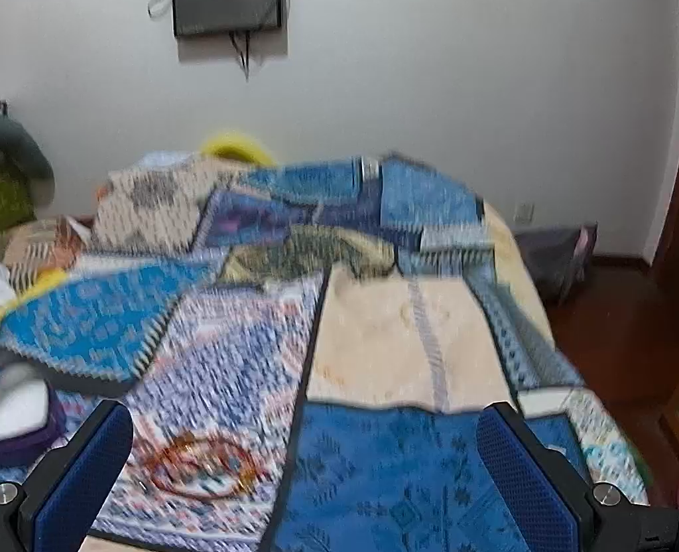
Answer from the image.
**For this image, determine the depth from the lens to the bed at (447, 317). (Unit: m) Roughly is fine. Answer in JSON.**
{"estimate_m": 0.40}

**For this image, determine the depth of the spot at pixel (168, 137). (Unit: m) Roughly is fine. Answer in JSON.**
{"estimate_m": 1.48}

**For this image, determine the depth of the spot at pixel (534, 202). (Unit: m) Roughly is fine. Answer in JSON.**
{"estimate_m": 1.66}

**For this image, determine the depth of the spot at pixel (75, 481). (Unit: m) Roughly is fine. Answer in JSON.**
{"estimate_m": 0.07}

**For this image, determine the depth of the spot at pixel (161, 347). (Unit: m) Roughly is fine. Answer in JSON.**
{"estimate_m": 0.37}

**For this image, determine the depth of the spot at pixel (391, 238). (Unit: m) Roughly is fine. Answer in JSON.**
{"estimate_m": 0.69}

